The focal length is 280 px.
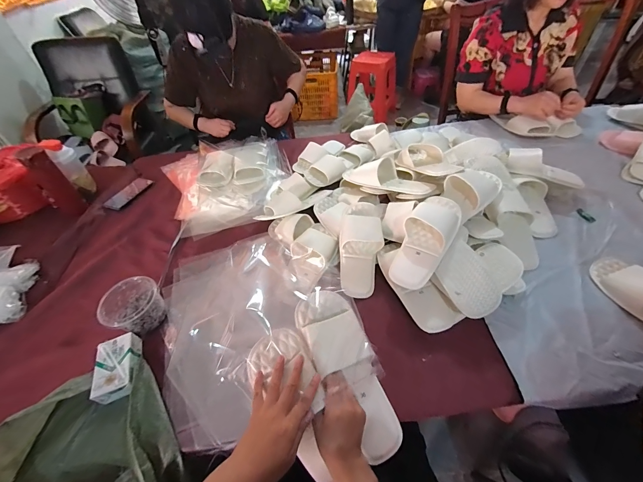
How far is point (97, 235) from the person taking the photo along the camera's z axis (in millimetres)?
785

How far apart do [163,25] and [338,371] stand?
251.1 cm

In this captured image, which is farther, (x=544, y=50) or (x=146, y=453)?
(x=544, y=50)

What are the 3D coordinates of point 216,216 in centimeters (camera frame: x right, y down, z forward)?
(-30.9, -7.2, 82.5)

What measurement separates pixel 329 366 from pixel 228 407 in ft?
0.716

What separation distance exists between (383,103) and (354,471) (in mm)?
2362

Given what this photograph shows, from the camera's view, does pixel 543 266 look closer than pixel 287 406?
No

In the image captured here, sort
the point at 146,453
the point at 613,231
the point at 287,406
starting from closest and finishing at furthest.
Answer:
the point at 287,406 < the point at 146,453 < the point at 613,231

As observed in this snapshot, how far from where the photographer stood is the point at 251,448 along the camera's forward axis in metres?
0.353

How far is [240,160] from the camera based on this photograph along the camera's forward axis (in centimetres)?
95.0

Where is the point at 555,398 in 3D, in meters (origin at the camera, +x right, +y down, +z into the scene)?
(0.397, 0.268, 0.476)

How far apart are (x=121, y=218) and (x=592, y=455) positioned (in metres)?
1.248

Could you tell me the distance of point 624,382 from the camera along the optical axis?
472 millimetres

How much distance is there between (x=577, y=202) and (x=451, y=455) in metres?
0.846

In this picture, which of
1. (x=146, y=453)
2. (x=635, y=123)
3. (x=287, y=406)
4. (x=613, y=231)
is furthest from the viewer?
(x=635, y=123)

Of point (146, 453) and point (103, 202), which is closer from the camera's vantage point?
point (146, 453)

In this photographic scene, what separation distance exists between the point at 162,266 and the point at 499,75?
1251mm

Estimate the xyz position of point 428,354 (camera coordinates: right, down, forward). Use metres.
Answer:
(0.203, 0.216, 0.531)

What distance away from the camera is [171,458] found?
45.6 cm

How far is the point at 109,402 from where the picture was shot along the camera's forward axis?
511mm

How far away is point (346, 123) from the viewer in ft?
4.208

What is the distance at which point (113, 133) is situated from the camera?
1527 millimetres

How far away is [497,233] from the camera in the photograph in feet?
2.048
